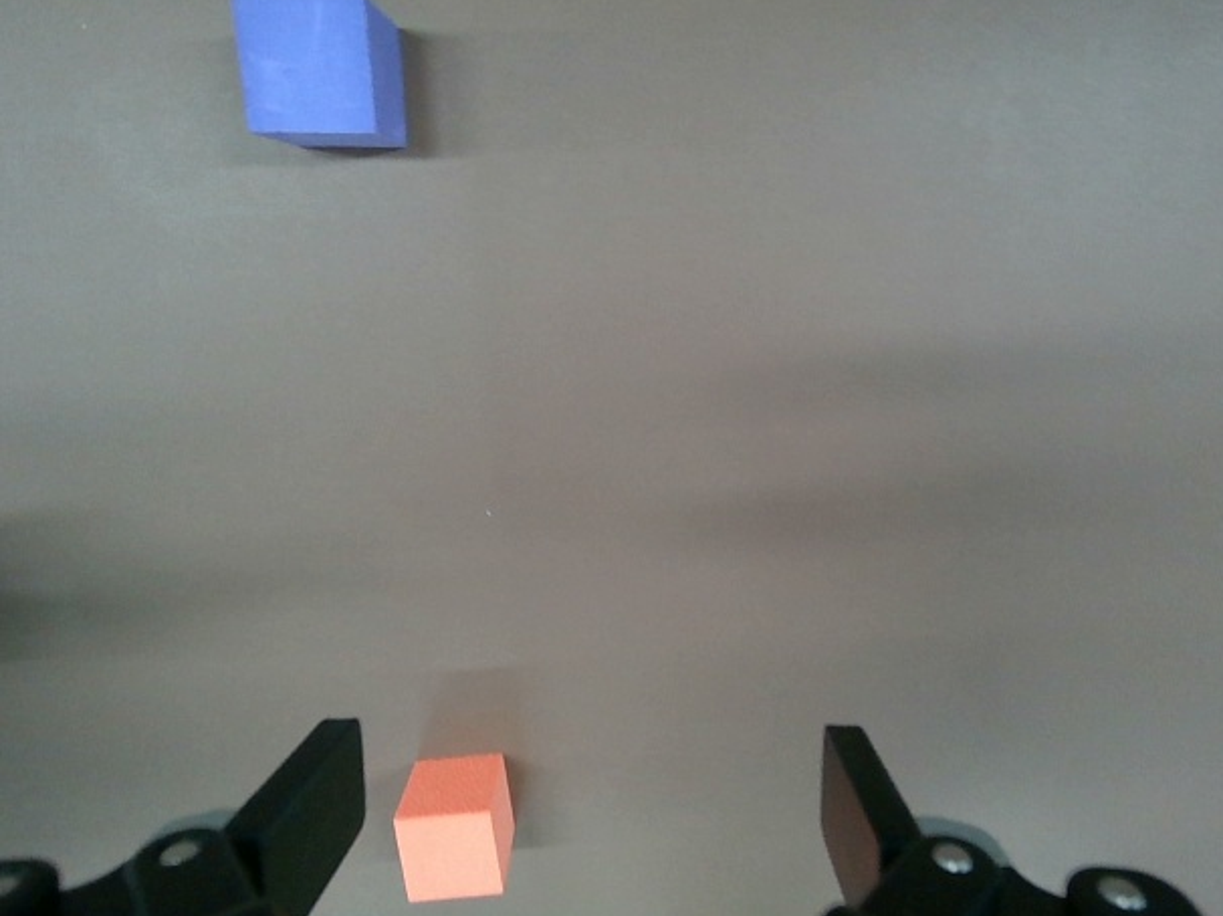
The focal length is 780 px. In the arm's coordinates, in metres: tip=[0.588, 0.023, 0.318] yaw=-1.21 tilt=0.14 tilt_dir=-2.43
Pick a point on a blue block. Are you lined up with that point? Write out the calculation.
Blue block: at (319, 63)
Where the gripper would land: (601, 423)
Offset right in the image ≈ -0.126 m
Offset up in the image ≈ 0.188 m
Image right, in the arm's axes = (cos(yaw), sin(yaw)) = (cos(-1.21), sin(-1.21)) = (0.353, -0.936)
Image up, in the arm's axes = (-sin(yaw), cos(yaw)) = (0.936, 0.353)
Move = offset right × image right + offset up × image up = -0.126 × (0.353, -0.936) + 0.188 × (0.936, 0.353) = (0.131, 0.184) m
Target = tip + move = (0.588, 0.023) + (0.131, 0.184) = (0.719, 0.207) m
Length of the move = √(0.131² + 0.184²) = 0.226 m
Lined up (within 0.02 m)? 0.226 ≥ 0.02, so no
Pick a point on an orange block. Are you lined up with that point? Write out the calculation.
Orange block: at (455, 824)
Where the gripper would land: (601, 423)
Offset right in the image ≈ -0.097 m
Offset up in the image ≈ -0.240 m
Image right, in the arm's axes = (cos(yaw), sin(yaw)) = (cos(-1.21), sin(-1.21)) = (0.353, -0.936)
Image up, in the arm's axes = (-sin(yaw), cos(yaw)) = (0.936, 0.353)
Move = offset right × image right + offset up × image up = -0.097 × (0.353, -0.936) + (-0.240) × (0.936, 0.353) = (-0.259, 0.006) m
Target = tip + move = (0.588, 0.023) + (-0.259, 0.006) = (0.329, 0.029) m
Length of the move = √((-0.259)² + 0.006²) = 0.259 m
Lined up (within 0.02 m)? 0.259 ≥ 0.02, so no
